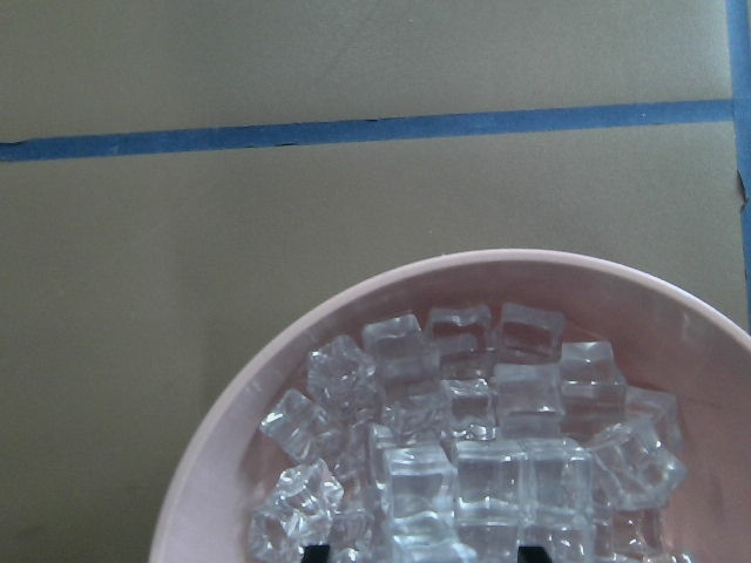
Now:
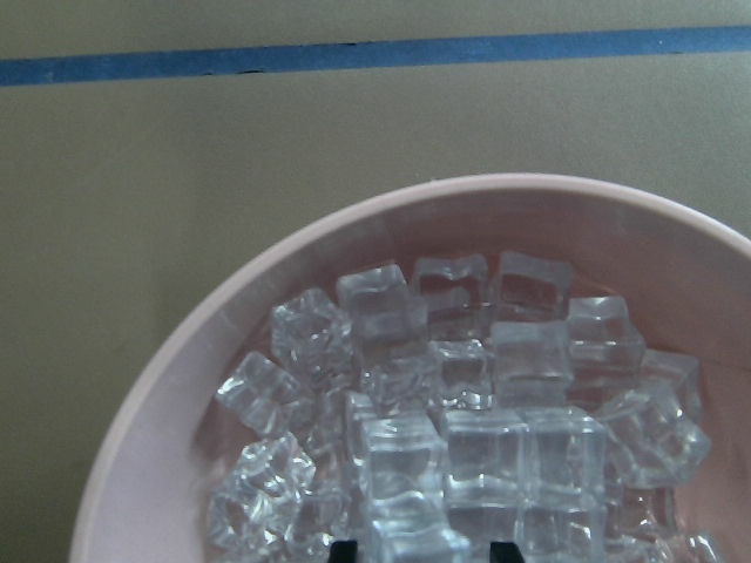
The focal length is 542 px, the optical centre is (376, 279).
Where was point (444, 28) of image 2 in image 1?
[453, 106]
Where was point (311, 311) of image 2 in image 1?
[341, 355]
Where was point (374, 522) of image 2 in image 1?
[395, 537]
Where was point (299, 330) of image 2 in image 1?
[331, 371]
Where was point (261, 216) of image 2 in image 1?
[294, 268]
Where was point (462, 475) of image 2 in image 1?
[470, 498]
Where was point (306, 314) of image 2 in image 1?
[337, 358]
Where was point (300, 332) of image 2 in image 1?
[332, 373]
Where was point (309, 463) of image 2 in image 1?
[337, 486]
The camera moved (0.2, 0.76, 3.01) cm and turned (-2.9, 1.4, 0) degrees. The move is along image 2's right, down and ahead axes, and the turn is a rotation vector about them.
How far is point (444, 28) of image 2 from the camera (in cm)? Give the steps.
Same point in image 1: (453, 106)
Lens distortion: small
Corrected for the turn = (453, 106) rotated by (2.9, -1.4, 0) degrees = (441, 76)
Shift in y = 76 - 28 = 48 px
Pixels from centre = 76 - 279 = -203 px
Depth = (focal length * move down - pixels from centre * move ahead) / shift = (542 * 0.76 - (-203) * 3.01) / 48 = (411.92 - (-611.03)) / 48 = 1022.95 / 48 = 21.3 cm
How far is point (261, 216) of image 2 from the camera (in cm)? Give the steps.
Same point in image 1: (294, 268)
Lens distortion: small
Corrected for the turn = (294, 268) rotated by (2.9, -1.4, 0) degrees = (280, 240)
Shift in y = 240 - 216 = 24 px
Pixels from centre = 240 - 279 = -39 px
Depth = (focal length * move down - pixels from centre * move ahead) / shift = (542 * 0.76 - (-39) * 3.01) / 24 = (411.92 - (-117.39)) / 24 = 529.31 / 24 = 22.1 cm
